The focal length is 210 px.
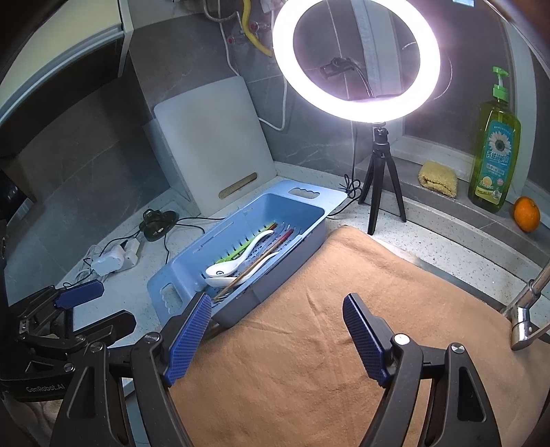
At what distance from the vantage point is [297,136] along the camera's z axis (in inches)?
20.95

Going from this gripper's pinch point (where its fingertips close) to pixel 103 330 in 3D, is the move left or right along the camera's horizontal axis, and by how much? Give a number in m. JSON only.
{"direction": "left", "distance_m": 0.116}

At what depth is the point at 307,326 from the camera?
268 millimetres

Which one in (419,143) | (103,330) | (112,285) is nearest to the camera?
(103,330)

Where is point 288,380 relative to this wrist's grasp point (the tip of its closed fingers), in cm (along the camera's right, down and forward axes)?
(1.3, 13.6, 8.9)

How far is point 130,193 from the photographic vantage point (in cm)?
64.3

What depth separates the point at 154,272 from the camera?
47.8 cm

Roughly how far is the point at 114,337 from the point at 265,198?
1.342 feet

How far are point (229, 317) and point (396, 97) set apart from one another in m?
0.425

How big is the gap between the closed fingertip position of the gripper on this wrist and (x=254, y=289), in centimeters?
17.7

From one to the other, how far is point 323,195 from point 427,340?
30.9 centimetres

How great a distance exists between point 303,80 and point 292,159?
33.4 cm

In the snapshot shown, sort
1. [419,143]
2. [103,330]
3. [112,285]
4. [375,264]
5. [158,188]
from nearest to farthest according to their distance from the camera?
[103,330]
[375,264]
[419,143]
[112,285]
[158,188]

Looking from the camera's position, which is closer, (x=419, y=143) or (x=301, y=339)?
(x=301, y=339)

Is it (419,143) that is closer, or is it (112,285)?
(419,143)

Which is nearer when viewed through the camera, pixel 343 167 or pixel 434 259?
pixel 434 259

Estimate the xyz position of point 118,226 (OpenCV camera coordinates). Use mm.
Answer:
(-597, -48, 644)

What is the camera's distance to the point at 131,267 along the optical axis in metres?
0.509

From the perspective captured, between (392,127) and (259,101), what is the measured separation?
378 mm

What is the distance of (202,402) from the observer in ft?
0.676

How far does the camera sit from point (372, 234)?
411 mm

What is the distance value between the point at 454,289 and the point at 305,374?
25.0 centimetres

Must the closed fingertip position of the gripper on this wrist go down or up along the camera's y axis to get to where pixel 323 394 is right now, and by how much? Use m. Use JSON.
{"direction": "down", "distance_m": 0.145}

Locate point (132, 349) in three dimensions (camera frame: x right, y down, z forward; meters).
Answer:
(-0.058, 0.044, 0.063)

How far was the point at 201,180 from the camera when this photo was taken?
1.786ft

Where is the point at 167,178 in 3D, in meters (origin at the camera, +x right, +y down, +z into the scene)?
(-0.407, -0.226, 0.699)

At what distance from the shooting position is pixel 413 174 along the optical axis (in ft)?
1.288
